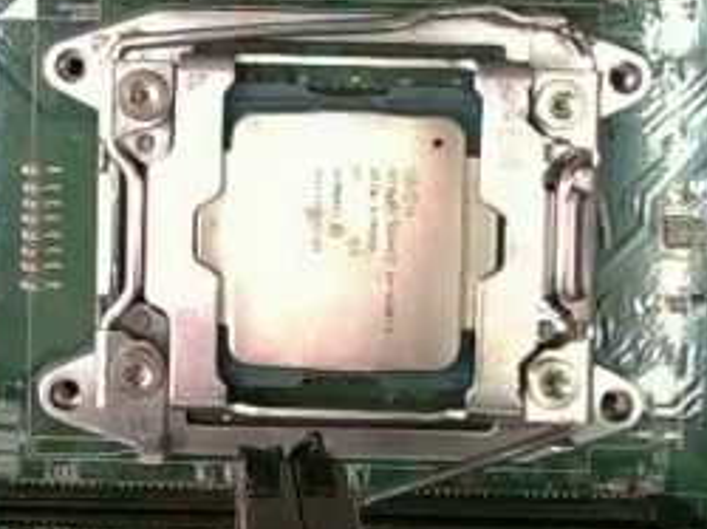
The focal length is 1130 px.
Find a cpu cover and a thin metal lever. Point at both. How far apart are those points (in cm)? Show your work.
Cpu cover: pixel (346, 60), depth ≈ 18.7 cm
Thin metal lever: pixel (479, 459), depth ≈ 19.1 cm
Difference across the image ≈ 7.2 cm
Depth difference = 19.1 - 18.7 = 0.4 cm
Straight-line distance = sqrt(difference across the image^2 + depth difference^2) = sqrt(7.2^2 + 0.4^2) = 7.2 cm
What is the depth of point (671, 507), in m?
0.187
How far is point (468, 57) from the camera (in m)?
0.189
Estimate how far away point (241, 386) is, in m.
0.189
